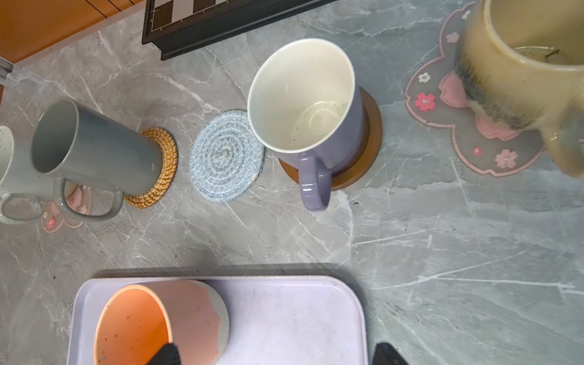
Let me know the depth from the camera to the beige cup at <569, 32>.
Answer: I'd estimate 23.2 centimetres.
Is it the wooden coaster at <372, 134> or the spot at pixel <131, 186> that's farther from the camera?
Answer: I think the spot at pixel <131, 186>.
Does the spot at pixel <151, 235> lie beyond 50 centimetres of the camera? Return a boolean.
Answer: False
